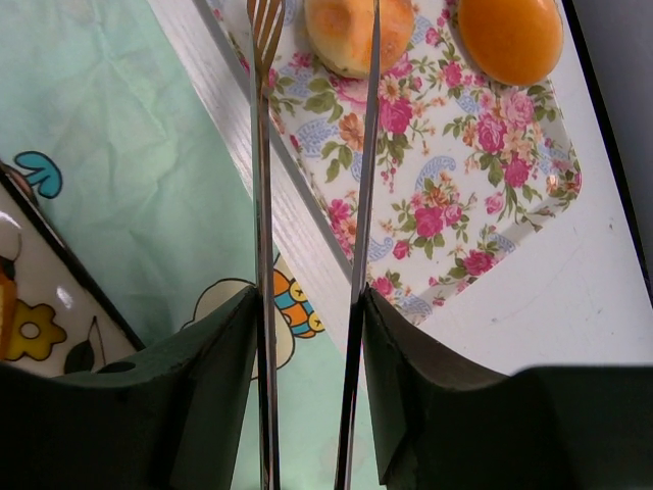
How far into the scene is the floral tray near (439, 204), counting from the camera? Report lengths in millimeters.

296 mm

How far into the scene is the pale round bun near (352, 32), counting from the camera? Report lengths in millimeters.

221 mm

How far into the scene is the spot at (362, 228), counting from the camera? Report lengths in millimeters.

272 mm

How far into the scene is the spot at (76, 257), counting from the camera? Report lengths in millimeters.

203 mm

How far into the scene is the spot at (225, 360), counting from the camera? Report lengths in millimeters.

98 mm

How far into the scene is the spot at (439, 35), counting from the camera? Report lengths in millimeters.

280 mm

